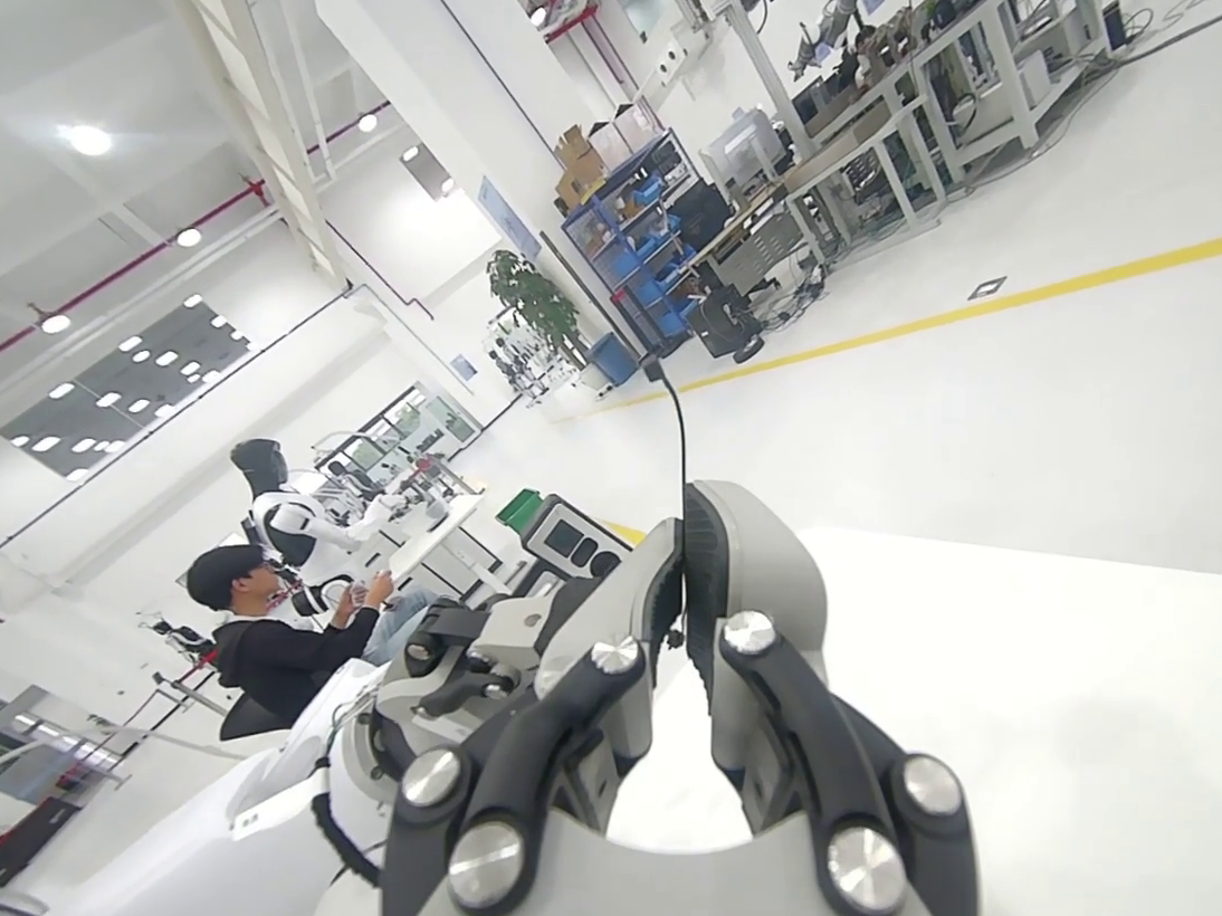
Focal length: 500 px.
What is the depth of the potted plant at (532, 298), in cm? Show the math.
True size ≈ 123.4 cm
Edge pixels: (491, 258), (582, 347)
Apparent size = √((582 − 491)² + (347 − 258)²) = 127 px
Distance from the camera = focal length × true size ÷ apparent size = 500 × 123.4 ÷ 127 = 485.8 cm
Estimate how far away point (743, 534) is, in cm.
10.4
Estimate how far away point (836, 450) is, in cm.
196.4
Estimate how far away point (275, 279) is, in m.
5.336
